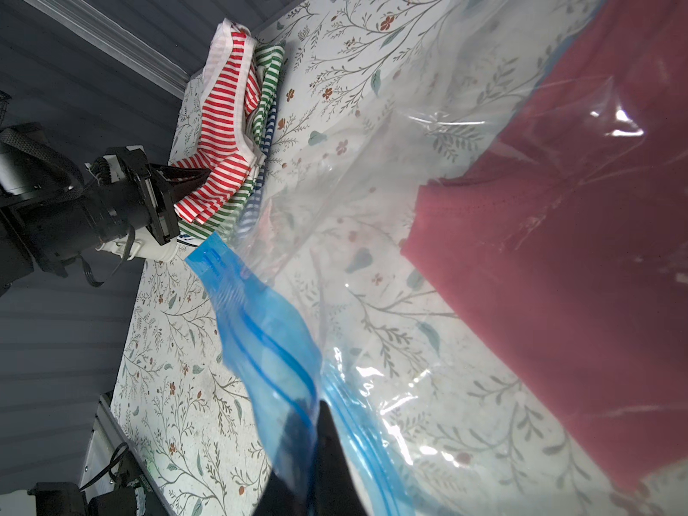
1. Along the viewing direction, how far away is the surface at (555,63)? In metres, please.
0.211
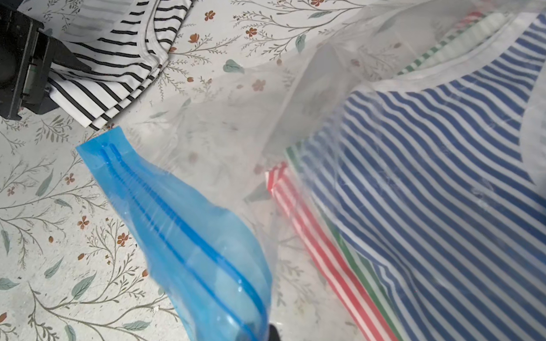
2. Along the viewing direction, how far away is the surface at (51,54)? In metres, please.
0.300
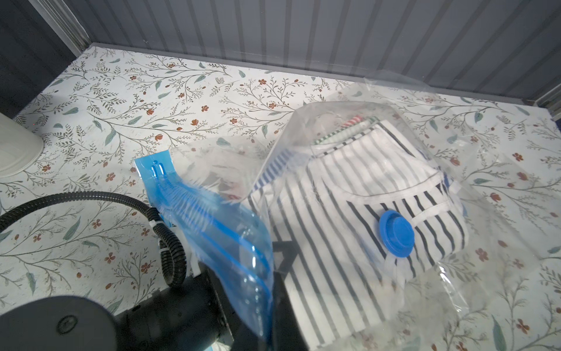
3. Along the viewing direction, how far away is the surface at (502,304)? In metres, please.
0.259
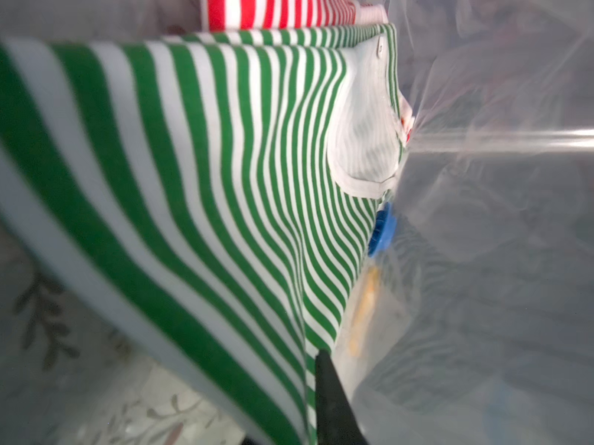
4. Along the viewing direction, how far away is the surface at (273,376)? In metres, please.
0.079
